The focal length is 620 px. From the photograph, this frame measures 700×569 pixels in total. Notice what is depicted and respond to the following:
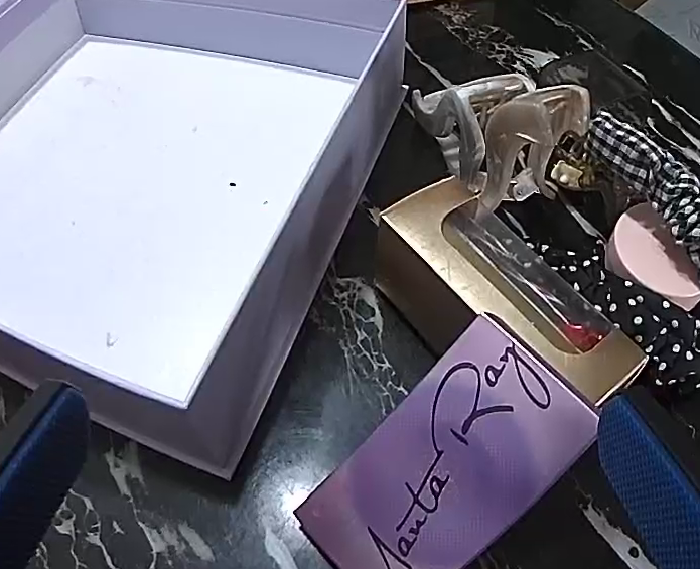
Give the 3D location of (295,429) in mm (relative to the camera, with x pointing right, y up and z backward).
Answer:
(-19, -53, -219)

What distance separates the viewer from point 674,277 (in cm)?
22.5

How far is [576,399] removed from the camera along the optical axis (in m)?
0.159

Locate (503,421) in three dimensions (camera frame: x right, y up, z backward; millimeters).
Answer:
(42, -39, -166)

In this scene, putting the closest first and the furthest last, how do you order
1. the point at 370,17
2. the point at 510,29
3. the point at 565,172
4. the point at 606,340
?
the point at 606,340, the point at 565,172, the point at 370,17, the point at 510,29

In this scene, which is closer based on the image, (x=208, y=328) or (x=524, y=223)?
(x=208, y=328)

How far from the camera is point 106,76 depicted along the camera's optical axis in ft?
1.076

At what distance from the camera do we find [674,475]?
8.4 centimetres

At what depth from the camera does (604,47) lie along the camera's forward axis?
34.9cm

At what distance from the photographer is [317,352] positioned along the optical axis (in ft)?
0.775

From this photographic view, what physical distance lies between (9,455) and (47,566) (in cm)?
13.7

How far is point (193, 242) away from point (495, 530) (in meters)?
0.171

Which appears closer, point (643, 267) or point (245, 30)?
point (643, 267)

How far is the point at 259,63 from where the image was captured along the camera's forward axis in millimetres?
331

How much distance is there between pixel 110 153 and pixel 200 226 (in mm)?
73

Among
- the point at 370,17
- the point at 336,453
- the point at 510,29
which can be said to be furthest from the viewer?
the point at 510,29

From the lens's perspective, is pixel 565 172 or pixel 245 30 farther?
pixel 245 30

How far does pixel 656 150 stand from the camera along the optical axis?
21.8cm

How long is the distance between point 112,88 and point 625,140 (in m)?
0.271

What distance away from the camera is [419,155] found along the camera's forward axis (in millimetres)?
294

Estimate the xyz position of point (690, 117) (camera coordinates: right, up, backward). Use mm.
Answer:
(199, 92, -311)

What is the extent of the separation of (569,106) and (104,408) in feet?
0.610

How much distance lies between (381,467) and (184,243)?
0.136m
